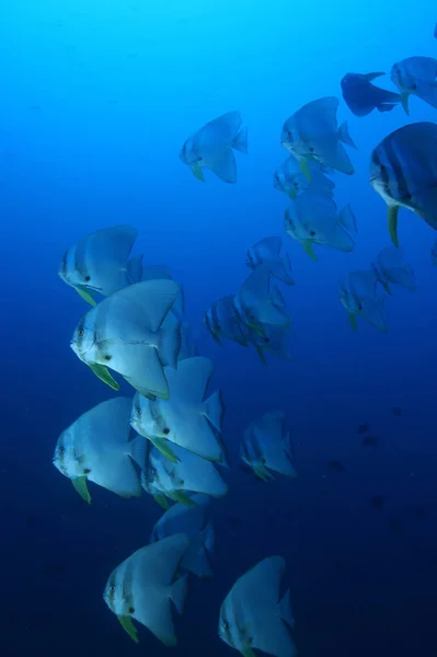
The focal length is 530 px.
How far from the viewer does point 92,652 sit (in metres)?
6.35

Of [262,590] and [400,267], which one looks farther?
[400,267]

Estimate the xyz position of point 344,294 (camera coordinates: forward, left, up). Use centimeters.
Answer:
(389, -92, 25)

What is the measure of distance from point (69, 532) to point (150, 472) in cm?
632

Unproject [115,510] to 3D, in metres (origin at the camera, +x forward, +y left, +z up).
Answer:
(8.59, 1.65, -2.93)

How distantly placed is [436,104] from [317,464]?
8.14 metres

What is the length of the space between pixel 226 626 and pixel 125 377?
1.31 metres

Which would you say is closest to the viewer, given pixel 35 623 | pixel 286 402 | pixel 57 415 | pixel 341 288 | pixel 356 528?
pixel 341 288

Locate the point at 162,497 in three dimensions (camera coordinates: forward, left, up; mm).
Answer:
(2896, 303, -917)

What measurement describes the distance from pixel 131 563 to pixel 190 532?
654mm

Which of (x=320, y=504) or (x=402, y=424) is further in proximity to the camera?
(x=402, y=424)

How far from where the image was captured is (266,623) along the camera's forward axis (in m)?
2.46

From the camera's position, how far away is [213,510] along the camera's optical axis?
9000mm

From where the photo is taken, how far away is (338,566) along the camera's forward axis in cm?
794

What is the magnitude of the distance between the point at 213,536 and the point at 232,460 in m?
7.28

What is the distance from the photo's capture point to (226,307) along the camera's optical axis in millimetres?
3967

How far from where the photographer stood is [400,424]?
41.1 ft

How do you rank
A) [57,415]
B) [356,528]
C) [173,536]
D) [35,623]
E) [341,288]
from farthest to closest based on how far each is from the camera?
[57,415]
[356,528]
[35,623]
[341,288]
[173,536]

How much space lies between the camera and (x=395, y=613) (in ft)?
23.9

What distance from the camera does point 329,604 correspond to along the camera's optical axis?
7.35m

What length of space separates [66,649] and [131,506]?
2.57m

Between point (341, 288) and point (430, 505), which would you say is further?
point (430, 505)

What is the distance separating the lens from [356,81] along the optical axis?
3947mm
